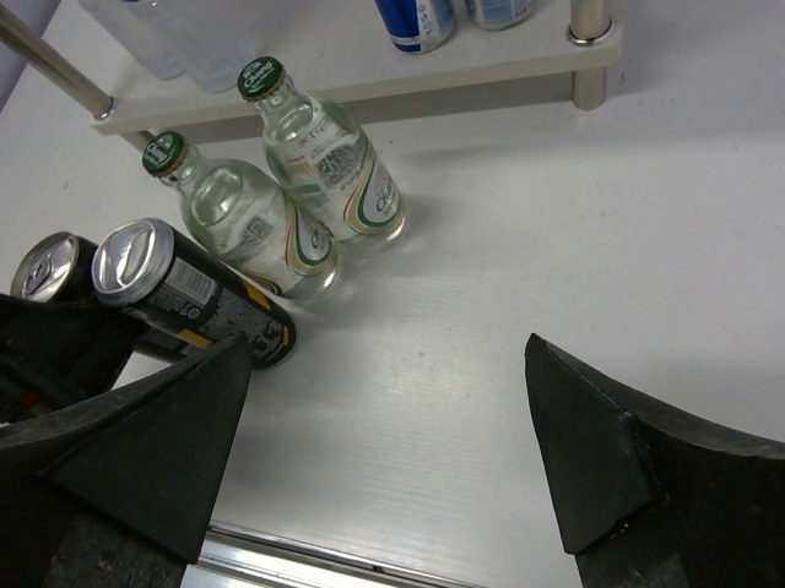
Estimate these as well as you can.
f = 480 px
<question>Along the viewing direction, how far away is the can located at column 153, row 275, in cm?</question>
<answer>25.8</answer>
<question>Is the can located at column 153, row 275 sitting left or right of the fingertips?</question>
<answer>left</answer>
